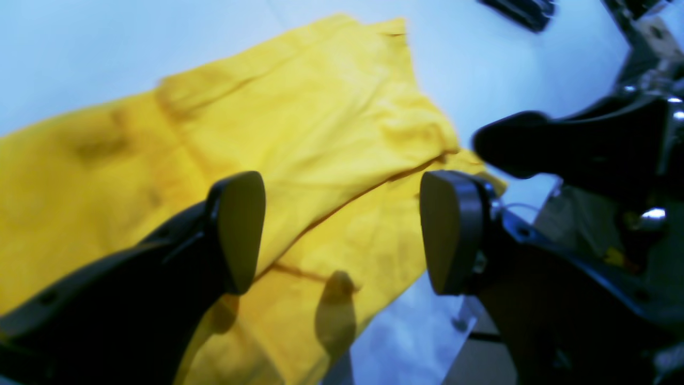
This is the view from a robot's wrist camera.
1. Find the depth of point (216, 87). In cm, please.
17.8cm
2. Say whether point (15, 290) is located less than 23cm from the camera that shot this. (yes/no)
yes
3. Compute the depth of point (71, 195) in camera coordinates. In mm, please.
135mm
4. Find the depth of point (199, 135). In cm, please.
16.8cm
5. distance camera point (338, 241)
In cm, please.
19.3cm
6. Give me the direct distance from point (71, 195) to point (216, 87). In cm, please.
9.3cm
